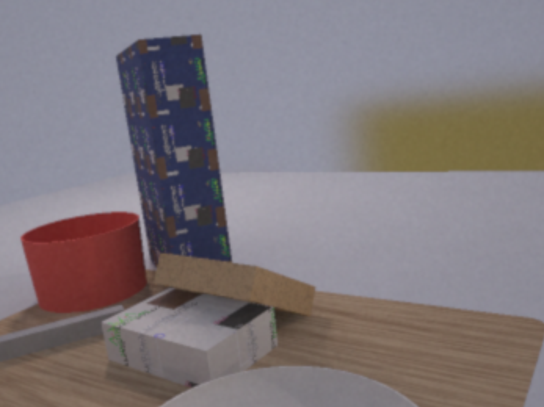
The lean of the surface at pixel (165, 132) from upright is 0 degrees.
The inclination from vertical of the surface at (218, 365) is 0 degrees.
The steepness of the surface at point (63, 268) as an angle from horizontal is 87 degrees.
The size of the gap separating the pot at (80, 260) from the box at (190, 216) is 12 mm.
